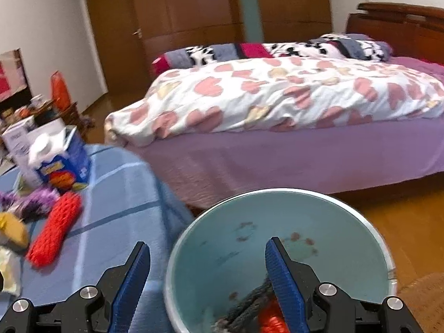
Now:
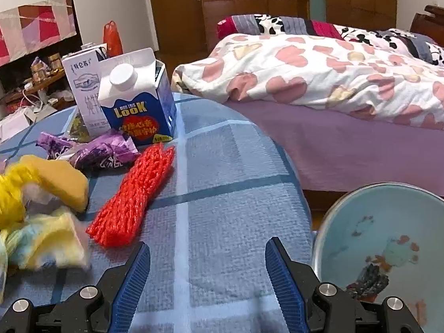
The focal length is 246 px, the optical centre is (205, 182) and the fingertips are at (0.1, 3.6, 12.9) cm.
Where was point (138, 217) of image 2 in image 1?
[55, 246]
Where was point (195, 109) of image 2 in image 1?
[104, 158]
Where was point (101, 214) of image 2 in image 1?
[32, 247]
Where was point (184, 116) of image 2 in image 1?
[96, 165]
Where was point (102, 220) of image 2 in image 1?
[32, 251]
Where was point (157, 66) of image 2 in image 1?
[67, 131]
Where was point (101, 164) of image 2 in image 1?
[37, 211]
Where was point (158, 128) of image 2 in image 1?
[76, 178]
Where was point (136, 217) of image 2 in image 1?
[53, 246]
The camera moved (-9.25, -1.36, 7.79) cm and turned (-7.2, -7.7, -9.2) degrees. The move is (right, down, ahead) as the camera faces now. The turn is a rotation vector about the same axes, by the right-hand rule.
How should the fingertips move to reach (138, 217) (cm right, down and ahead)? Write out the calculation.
In image 1: (55, 246)
Lens distortion: too large to triangulate
Estimated depth ≈ 18.3 cm
Right of the camera ≈ -5.1 cm
Down from the camera ≈ 2.7 cm
Offset = (right, down, depth) - fingertips = (-5.1, 2.7, 18.3) - (0.1, 3.6, 12.9) = (-5.2, -0.9, 5.4) cm
Between the fingers? no
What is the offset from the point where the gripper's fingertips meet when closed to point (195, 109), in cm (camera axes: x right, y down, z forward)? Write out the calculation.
In image 1: (104, 158)
Lens distortion: too large to triangulate
Estimated depth ≈ 33.6 cm
Right of the camera ≈ -1.3 cm
Down from the camera ≈ -10.3 cm
Offset = (right, down, depth) - fingertips = (-1.3, -10.3, 33.6) - (0.1, 3.6, 12.9) = (-1.4, -13.9, 20.7) cm
Between the fingers? no
